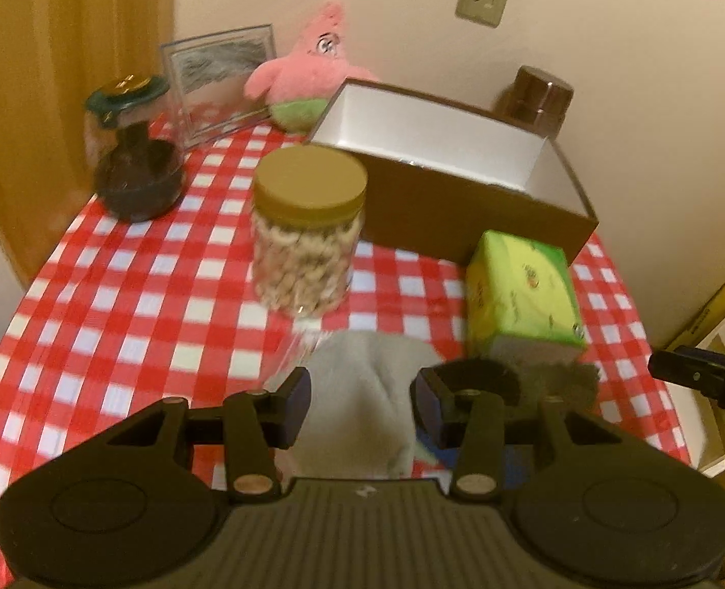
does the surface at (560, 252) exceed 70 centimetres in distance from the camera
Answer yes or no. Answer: no
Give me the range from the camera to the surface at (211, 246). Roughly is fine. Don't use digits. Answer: forty-one centimetres
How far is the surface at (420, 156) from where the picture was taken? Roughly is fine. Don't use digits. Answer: sixty-one centimetres
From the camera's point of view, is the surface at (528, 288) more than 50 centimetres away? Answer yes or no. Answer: no
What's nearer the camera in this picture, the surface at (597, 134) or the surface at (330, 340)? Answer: the surface at (330, 340)
